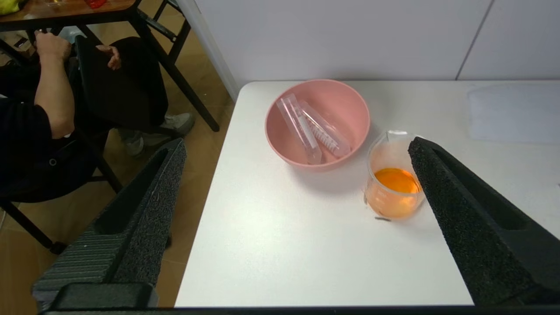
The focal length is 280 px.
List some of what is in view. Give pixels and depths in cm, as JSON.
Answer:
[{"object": "pink bowl", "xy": [350, 99], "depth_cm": 42.2}, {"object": "person", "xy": [47, 100], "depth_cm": 78.3}]

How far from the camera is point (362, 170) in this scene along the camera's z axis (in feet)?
1.453

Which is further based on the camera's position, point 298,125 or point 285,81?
point 285,81

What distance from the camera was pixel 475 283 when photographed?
0.262ft

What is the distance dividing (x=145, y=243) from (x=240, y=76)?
0.505 metres

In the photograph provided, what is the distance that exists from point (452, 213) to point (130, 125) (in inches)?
44.72

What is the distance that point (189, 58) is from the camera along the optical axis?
184.3 centimetres

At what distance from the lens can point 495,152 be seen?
402mm

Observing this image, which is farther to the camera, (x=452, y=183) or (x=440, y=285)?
(x=440, y=285)

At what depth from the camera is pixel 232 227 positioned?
448 mm

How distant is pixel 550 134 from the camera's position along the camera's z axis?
393mm

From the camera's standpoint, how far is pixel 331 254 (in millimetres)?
394

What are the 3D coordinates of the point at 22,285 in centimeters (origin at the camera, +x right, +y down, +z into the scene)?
(-120.2, 61.5, 132.2)

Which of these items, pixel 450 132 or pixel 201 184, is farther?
pixel 201 184

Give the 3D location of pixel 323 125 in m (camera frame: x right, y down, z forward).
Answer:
(0.076, -0.050, 0.470)

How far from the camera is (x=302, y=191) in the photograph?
44.9 cm

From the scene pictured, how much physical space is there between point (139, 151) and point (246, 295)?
137.3cm

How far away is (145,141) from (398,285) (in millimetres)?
1520
